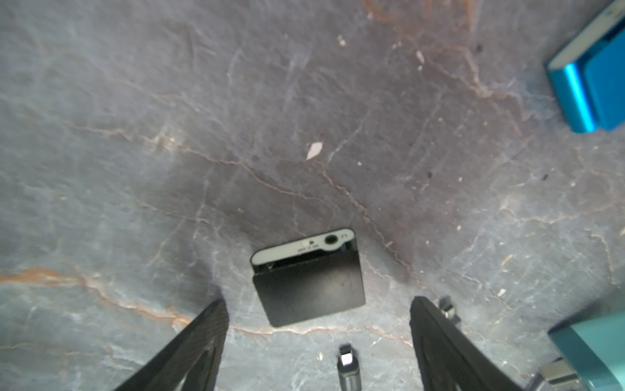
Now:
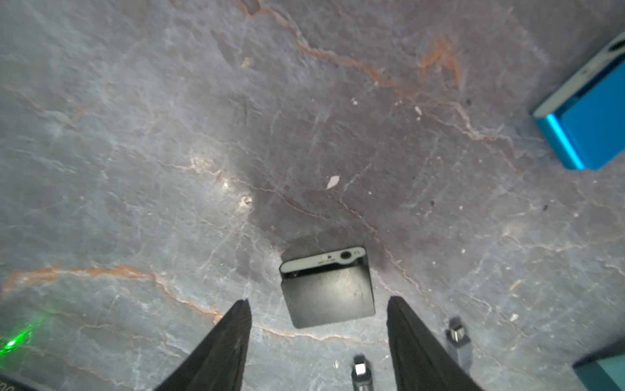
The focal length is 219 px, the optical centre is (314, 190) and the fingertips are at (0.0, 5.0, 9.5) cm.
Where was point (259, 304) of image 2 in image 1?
[228, 301]
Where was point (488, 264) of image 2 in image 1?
[482, 240]
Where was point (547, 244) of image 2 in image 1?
[541, 216]
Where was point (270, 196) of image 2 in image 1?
[233, 170]
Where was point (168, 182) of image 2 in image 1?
[85, 153]
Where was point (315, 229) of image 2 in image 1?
[293, 210]
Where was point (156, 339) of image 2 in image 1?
[98, 353]
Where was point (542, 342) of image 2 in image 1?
[524, 313]
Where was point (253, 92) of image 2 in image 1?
[199, 19]
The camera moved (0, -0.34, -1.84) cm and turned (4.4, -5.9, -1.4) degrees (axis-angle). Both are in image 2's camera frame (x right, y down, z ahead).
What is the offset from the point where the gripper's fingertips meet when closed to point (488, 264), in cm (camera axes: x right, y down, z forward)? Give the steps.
In image 1: (482, 240)
Lens distortion: small
Corrected for the turn = (482, 240) rotated by (-4.4, 5.9, 1.4) degrees = (524, 269)
Disparity in x = 524 − 488 = 36 px
Pixels from centre = 524 − 314 = 210 px
Depth = (focal length × move right − pixels from centre × move ahead) / disparity = (219 × 0 − 210 × (-1.84)) / 36 = (0 − (-386.4)) / 36 = 386.4 / 36 = 10.7 cm
Right of the camera ≈ 8.5 cm
Down from the camera ≈ 3.4 cm
Offset = (right, down, depth) − fingertips = (8.5, 3.4, 10.7) − (0.0, 5.0, 9.5) = (8.5, -1.6, 1.2) cm
Between the fingers? no
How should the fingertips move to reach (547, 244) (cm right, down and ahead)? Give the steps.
In image 1: (541, 216)
Lens distortion: small
Corrected for the turn = (541, 216) rotated by (-4.4, 5.9, 1.4) degrees = (596, 244)
Disparity in x = 596 − 547 = 49 px
Pixels from centre = 596 − 314 = 282 px
Depth = (focal length × move right − pixels from centre × move ahead) / disparity = (219 × 0 − 282 × (-1.84)) / 49 = (0 − (-518.88)) / 49 = 518.88 / 49 = 10.6 cm
Right of the camera = (x − centre x) × depth / focal length = (547 − 314) × 10.6 / 219 = 11.3 cm
Down from the camera = (y − centre y) × depth / focal length = (244 − 190) × 10.6 / 219 = 2.6 cm
Offset = (right, down, depth) − fingertips = (11.3, 2.6, 10.6) − (0.0, 5.0, 9.5) = (11.3, -2.4, 1.1) cm
Between the fingers? no
